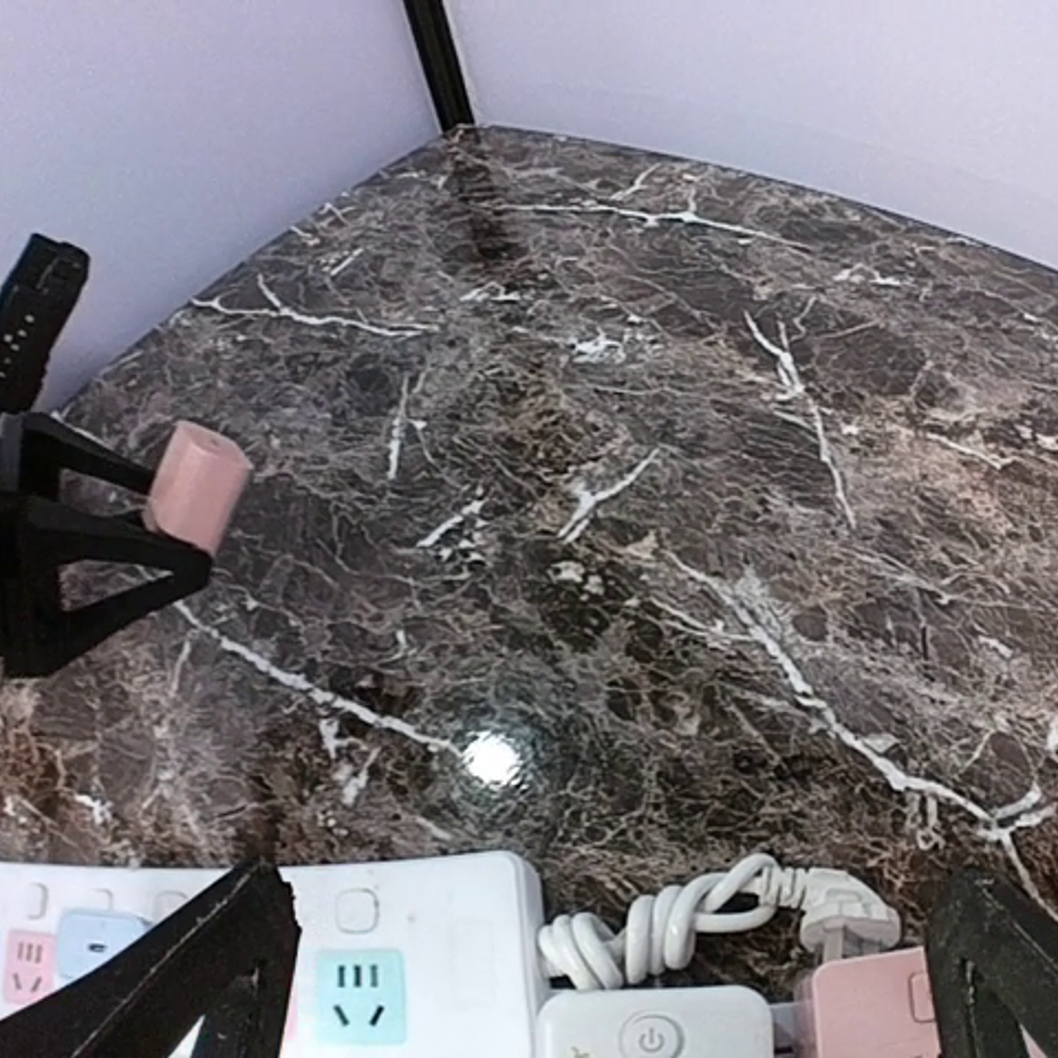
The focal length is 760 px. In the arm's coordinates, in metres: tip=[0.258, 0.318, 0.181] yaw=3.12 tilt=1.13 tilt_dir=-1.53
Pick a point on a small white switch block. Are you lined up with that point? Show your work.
Small white switch block: at (655, 1030)
Going straight down, the gripper lands at: (683, 994)
Gap right in the picture ≈ -0.003 m
Gap up in the picture ≈ -0.015 m
Picture right, in the arm's axes = (cos(yaw), sin(yaw)) = (cos(3.12), sin(3.12)) = (-1.000, 0.022)
Picture up, in the arm's axes = (-sin(yaw), cos(yaw)) = (-0.022, -1.000)
Move = gap right * picture right + gap up * picture up = -0.003 * (-1.000, 0.022) + (-0.015) * (-0.022, -1.000) = (0.003, 0.015) m
Goal = tip + move = (0.258, 0.318) + (0.003, 0.015) = (0.261, 0.333) m
Length of the move = sqrt(0.003^2 + 0.015^2) = 0.015 m
Lined up (within 0.02 m)? 0.015 < 0.02, so yes
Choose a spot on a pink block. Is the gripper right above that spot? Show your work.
Pink block: at (876, 1019)
Going straight down, the gripper lands at: (683, 994)
Gap right in the picture ≈ 0.049 m
Gap up in the picture ≈ -0.017 m
Picture right, in the arm's axes = (cos(yaw), sin(yaw)) = (cos(3.12), sin(3.12)) = (-1.000, 0.022)
Picture up, in the arm's axes = (-sin(yaw), cos(yaw)) = (-0.022, -1.000)
Move = gap right * picture right + gap up * picture up = 0.049 * (-1.000, 0.022) + (-0.017) * (-0.022, -1.000) = (-0.049, 0.018) m
Goal = tip + move = (0.258, 0.318) + (-0.049, 0.018) = (0.209, 0.336) m
Length of the move = sqrt((-0.049)^2 + 0.018^2) = 0.052 m
Lined up (within 0.02 m)? 0.052 >= 0.02, so no
